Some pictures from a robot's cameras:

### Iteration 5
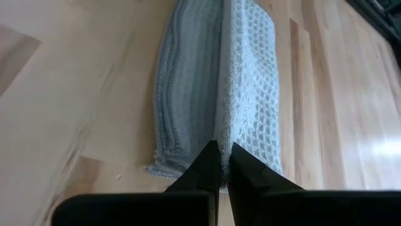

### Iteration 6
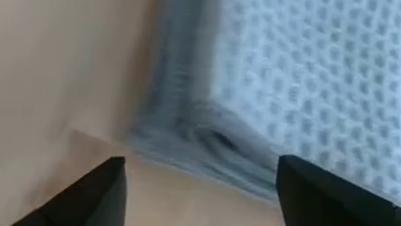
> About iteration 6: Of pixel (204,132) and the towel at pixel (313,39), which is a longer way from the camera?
towel at pixel (313,39)
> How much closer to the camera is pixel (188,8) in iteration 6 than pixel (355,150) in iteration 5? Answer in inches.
4.8
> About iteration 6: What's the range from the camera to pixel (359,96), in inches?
5.9
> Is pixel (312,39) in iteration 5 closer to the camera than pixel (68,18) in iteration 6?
no
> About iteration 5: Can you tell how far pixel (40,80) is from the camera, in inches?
4.4
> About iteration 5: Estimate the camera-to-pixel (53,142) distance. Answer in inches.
4.2
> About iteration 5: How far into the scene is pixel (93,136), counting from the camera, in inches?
4.6
